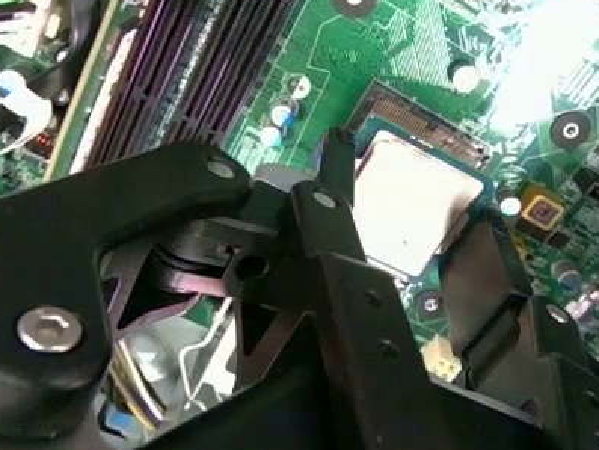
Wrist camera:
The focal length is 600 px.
does the cpu at column 403, row 216 sit closer to the lens than the spot at pixel column 506, row 434 does
True or false?
false
need distance the spot at pixel column 208, row 396 to the cpu at column 403, row 216
(in cm)
9.7cm
How far away does the spot at pixel column 11, row 169 sit from the point where this was shot? (in cm)
Close to 19.4cm.
Straight-line distance, the spot at pixel column 141, row 124 to the spot at pixel column 506, row 434? (in cm)
Around 13.4cm.
